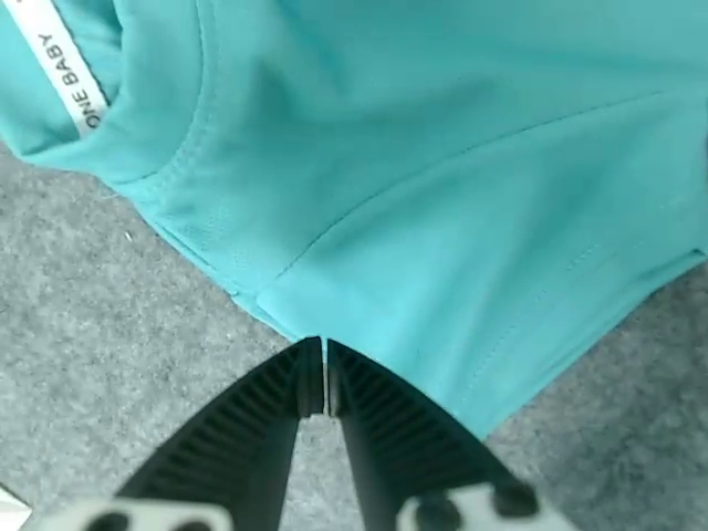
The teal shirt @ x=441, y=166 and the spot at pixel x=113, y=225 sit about 0.101 metres from each other.
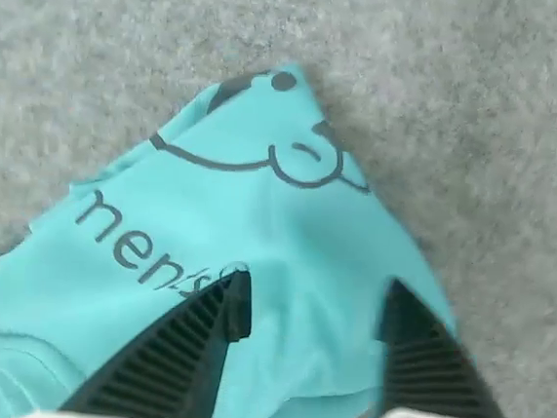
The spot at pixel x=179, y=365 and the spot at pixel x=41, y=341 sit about 0.099 metres from each other.
